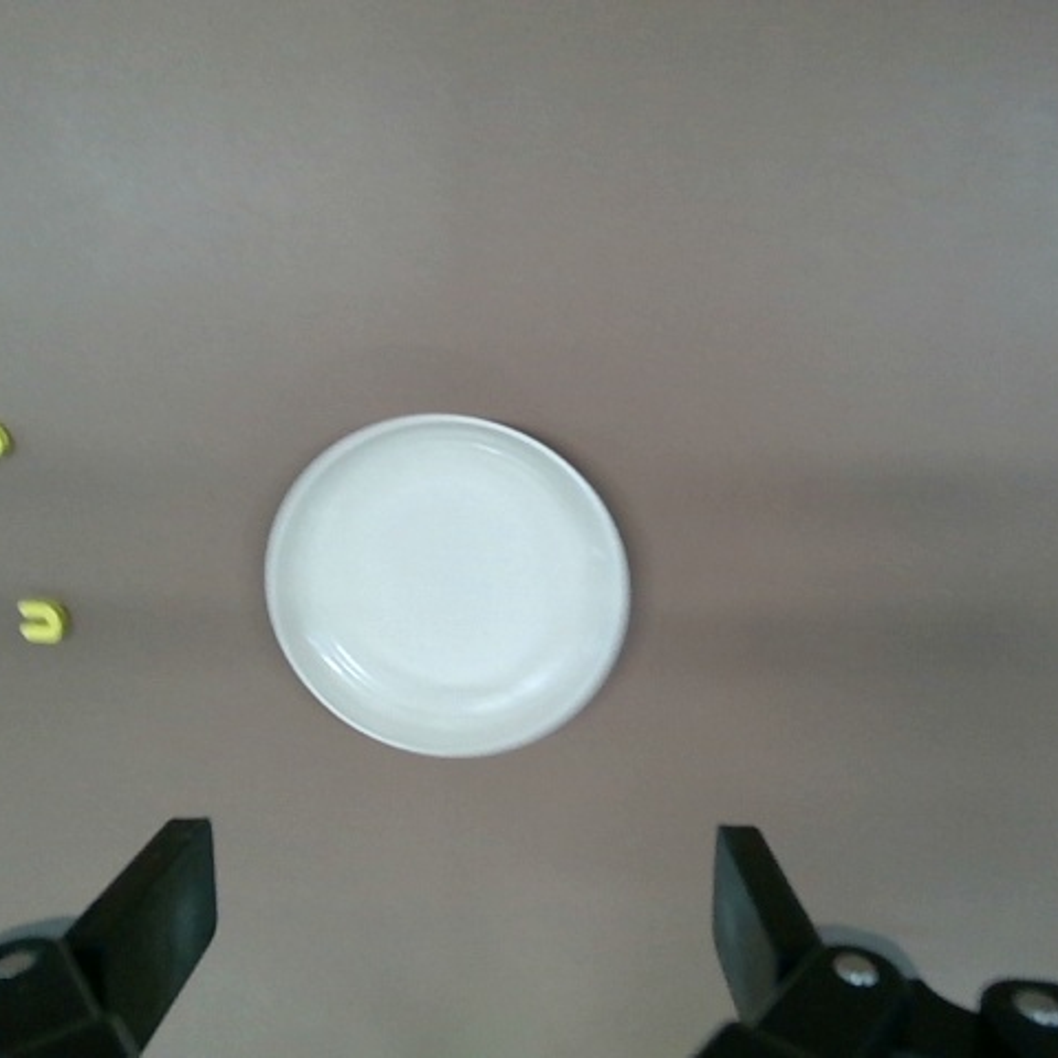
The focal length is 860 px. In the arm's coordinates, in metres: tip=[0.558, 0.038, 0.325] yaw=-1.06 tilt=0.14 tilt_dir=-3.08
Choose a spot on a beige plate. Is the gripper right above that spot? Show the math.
Beige plate: at (446, 583)
Spot straight below the gripper: (536, 504)
Gap right in the image: about -0.052 m
Gap up in the image: about -0.046 m
Image right, in the arm's axes = (cos(yaw), sin(yaw)) = (cos(-1.06), sin(-1.06)) = (0.489, -0.872)
Image up, in the arm's axes = (-sin(yaw), cos(yaw)) = (0.872, 0.489)
Move = gap right * image right + gap up * image up = -0.052 * (0.489, -0.872) + (-0.046) * (0.872, 0.489) = (-0.066, 0.023) m
New position = tip + move = (0.558, 0.038) + (-0.066, 0.023) = (0.492, 0.061) m
Distance to move = sqrt((-0.066)^2 + 0.023^2) = 0.070 m
Lined up (within 0.02 m)? 0.070 >= 0.02, so no
